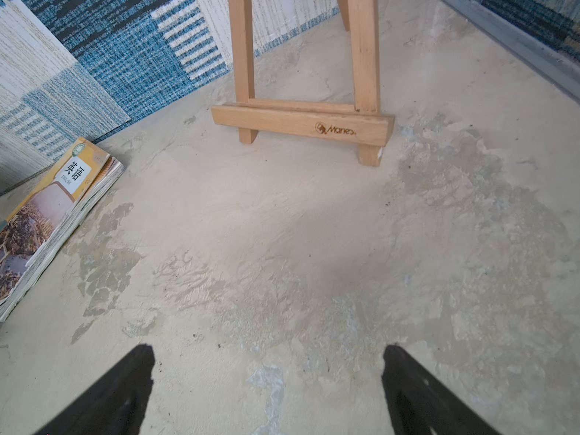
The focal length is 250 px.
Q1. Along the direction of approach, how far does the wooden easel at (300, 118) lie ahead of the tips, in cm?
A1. Approx. 18.6 cm.

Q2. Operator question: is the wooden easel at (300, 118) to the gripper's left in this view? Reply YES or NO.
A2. NO

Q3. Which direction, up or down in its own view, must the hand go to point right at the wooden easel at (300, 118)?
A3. Up.

